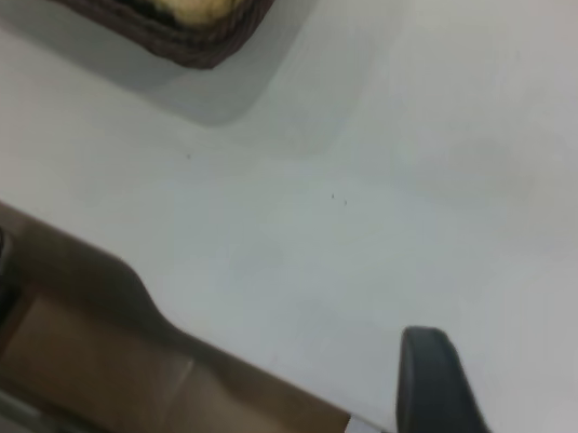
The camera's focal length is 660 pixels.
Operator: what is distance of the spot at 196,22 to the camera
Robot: about 0.431 m
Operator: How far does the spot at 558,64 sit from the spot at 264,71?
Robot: about 0.219 m
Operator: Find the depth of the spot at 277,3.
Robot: about 0.500 m
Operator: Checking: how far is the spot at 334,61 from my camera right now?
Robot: about 0.490 m
